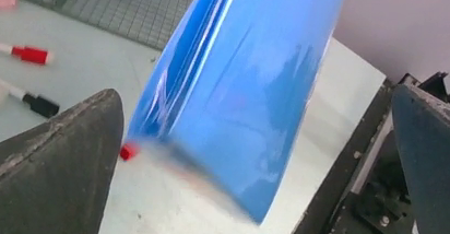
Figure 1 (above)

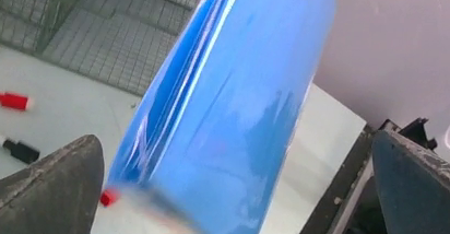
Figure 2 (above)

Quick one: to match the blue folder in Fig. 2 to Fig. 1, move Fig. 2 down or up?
Up
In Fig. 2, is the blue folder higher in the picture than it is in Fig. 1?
No
